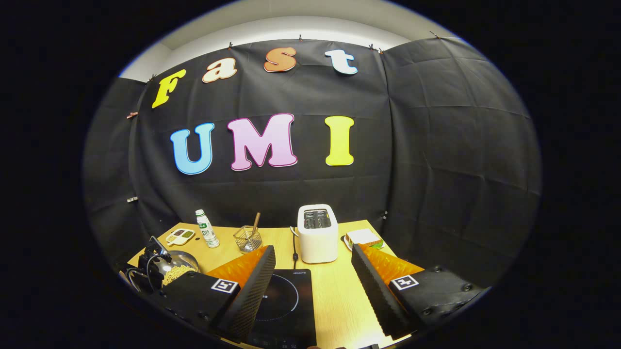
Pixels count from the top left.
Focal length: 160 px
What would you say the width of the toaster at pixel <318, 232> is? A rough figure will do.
11 cm

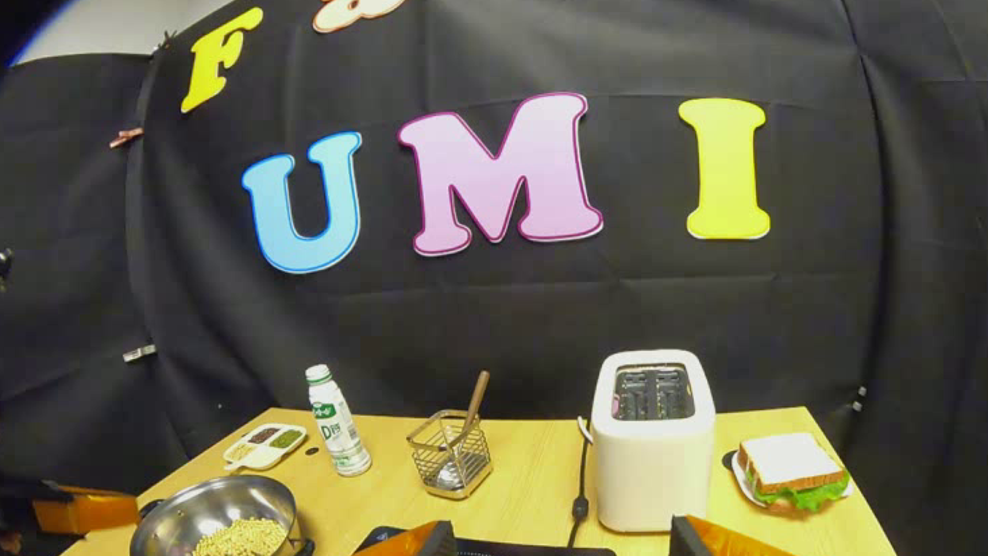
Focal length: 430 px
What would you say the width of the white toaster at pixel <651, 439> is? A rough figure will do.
11 cm

